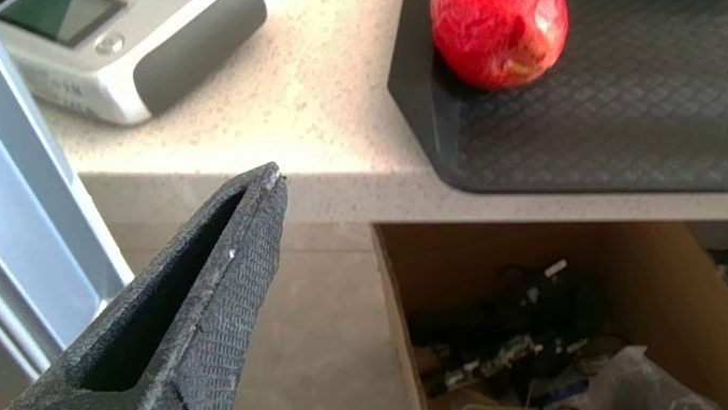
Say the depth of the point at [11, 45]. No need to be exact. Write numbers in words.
forty-four centimetres
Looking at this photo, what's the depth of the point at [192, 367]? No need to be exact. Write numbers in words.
nine centimetres
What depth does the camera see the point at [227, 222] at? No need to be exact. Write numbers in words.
eleven centimetres
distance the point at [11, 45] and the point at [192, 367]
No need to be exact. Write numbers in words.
forty-one centimetres
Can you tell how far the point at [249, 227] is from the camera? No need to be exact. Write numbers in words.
eleven centimetres
